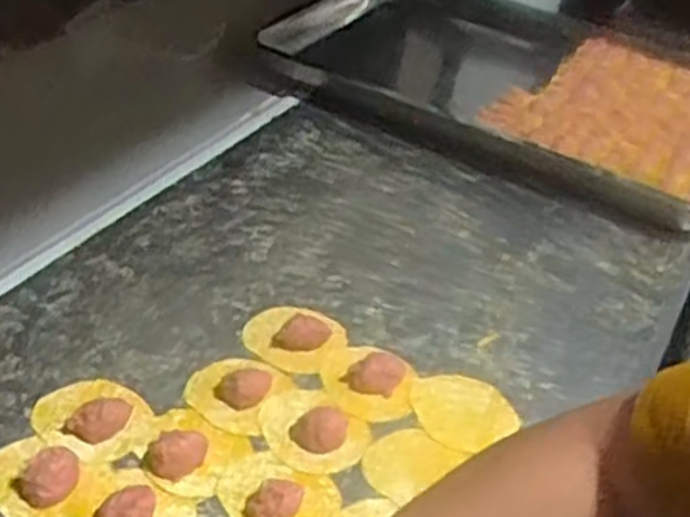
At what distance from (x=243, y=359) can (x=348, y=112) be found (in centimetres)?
41.6

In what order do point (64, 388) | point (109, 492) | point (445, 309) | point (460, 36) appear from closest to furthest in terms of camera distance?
1. point (109, 492)
2. point (64, 388)
3. point (445, 309)
4. point (460, 36)

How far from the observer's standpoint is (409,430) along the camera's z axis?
696 millimetres

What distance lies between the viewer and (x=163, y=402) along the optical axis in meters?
0.694

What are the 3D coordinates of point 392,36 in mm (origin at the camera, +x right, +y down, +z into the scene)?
(68, -319, 1343)

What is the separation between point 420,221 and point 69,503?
45.3 cm

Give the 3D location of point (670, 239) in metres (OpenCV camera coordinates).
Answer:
(0.323, -0.018, 0.936)

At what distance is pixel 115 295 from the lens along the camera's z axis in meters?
0.785

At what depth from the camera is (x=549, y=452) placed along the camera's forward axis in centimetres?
35.2

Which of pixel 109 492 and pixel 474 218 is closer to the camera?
pixel 109 492

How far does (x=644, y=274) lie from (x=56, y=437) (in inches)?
21.95

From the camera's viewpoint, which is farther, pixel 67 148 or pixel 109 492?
pixel 67 148

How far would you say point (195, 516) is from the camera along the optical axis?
2.014ft

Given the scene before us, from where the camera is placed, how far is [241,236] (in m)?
0.873

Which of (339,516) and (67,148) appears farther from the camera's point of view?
(67,148)

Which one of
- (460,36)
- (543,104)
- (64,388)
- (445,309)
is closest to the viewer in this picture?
(64,388)

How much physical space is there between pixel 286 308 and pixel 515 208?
0.295 m

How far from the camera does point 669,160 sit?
3.196ft

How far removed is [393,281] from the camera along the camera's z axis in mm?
849

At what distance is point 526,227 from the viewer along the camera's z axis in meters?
0.932

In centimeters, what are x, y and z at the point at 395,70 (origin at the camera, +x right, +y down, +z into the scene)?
(7.5, -28.0, 139.0)

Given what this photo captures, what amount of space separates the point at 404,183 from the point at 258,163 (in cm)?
15.6

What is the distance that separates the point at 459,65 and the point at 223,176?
0.542 meters
